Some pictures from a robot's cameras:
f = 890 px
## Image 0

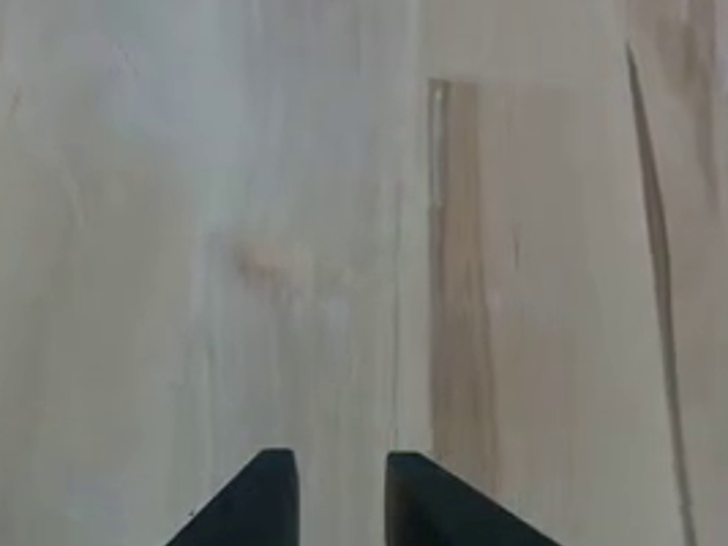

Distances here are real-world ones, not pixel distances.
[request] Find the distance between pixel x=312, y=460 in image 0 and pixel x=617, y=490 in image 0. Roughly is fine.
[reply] Taking depth into account, pixel x=312, y=460 in image 0 and pixel x=617, y=490 in image 0 are 53 millimetres apart.
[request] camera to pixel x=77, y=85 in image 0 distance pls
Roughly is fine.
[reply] Pixel x=77, y=85 in image 0 has a depth from the camera of 175 millimetres.
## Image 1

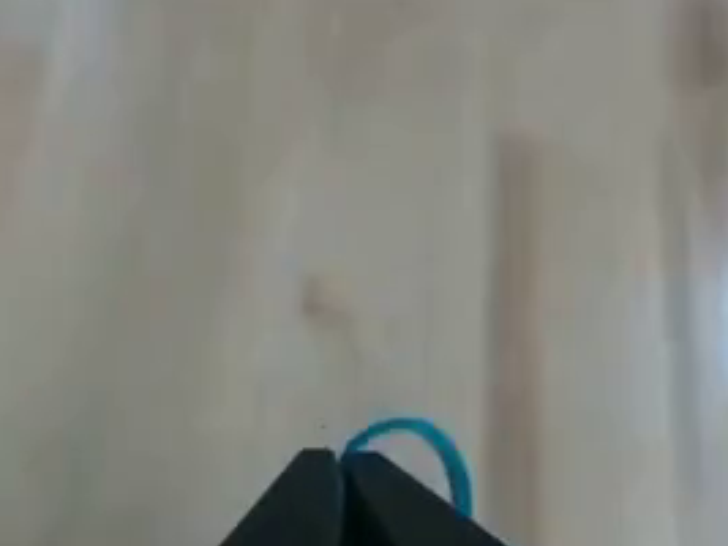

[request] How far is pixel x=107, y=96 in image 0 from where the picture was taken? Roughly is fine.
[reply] The distance from the camera to pixel x=107, y=96 in image 0 comes out to 174 millimetres.
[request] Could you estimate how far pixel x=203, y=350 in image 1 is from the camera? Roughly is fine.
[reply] Pixel x=203, y=350 in image 1 lies at roughly 142 millimetres from the camera.
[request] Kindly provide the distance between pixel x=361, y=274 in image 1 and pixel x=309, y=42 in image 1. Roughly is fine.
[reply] The direct distance between pixel x=361, y=274 in image 1 and pixel x=309, y=42 in image 1 works out to 48 millimetres.
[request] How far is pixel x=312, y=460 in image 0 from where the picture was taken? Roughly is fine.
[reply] Looking through the camera, pixel x=312, y=460 in image 0 is about 148 millimetres away.
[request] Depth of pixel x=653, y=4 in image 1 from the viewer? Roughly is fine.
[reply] Pixel x=653, y=4 in image 1 has a depth from the camera of 222 millimetres.
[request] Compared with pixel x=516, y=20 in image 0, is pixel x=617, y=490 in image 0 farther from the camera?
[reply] No
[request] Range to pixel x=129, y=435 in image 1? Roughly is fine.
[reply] The range from the camera to pixel x=129, y=435 in image 1 is 132 millimetres.
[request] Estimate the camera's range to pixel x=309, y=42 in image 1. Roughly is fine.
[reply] The distance from the camera to pixel x=309, y=42 in image 1 is 175 millimetres.
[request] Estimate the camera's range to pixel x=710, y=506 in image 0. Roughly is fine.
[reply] The estimated depth of pixel x=710, y=506 in image 0 from the camera is 156 millimetres.
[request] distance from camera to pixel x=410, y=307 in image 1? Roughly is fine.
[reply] The depth of pixel x=410, y=307 in image 1 is 162 millimetres.
